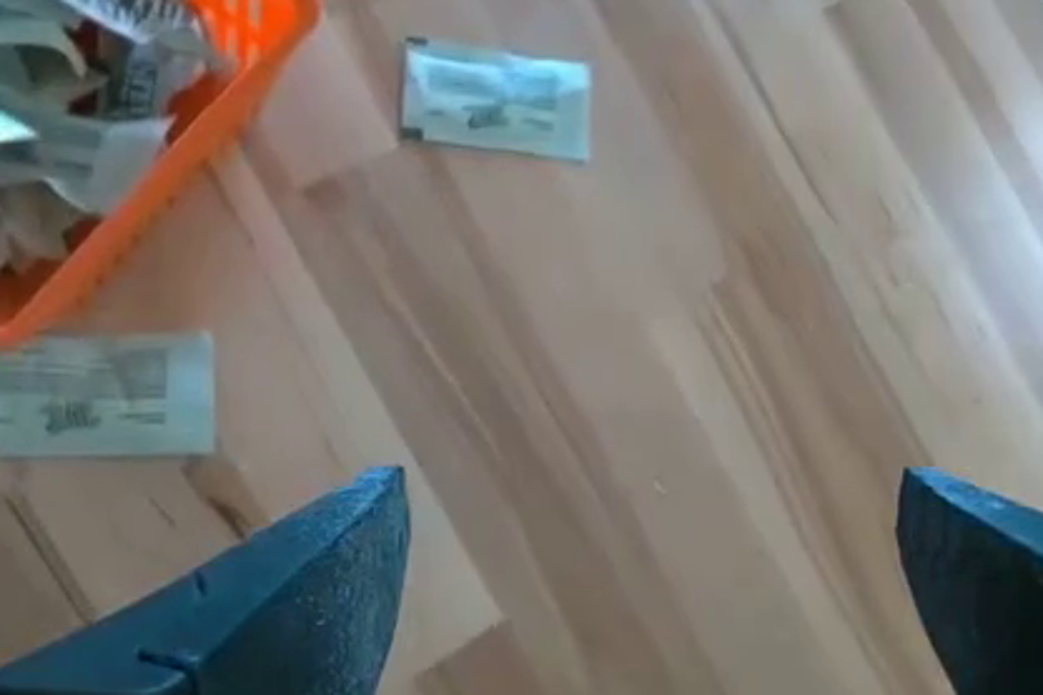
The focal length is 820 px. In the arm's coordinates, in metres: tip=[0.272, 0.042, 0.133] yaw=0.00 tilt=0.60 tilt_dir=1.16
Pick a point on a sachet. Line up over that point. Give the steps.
Sachet: at (83, 397)
Where the gripper would land: (490, 506)
Gap right in the picture: about -0.112 m
Gap up in the picture: about 0.028 m
Picture right, in the arm's axes = (cos(yaw), sin(yaw)) = (cos(0.00), sin(0.00)) = (1.000, 0.000)
Picture up, in the arm's axes = (-sin(yaw), cos(yaw)) = (0.000, 1.000)
Move = gap right * picture right + gap up * picture up = -0.112 * (1.000, 0.000) + 0.028 * (0.000, 1.000) = (-0.112, 0.028) m
Target = tip + move = (0.272, 0.042) + (-0.112, 0.028) = (0.160, 0.070) m
Distance to move = sqrt((-0.112)^2 + 0.028^2) = 0.115 m
Already lined up (within 0.02 m)? 0.115 >= 0.02, so no
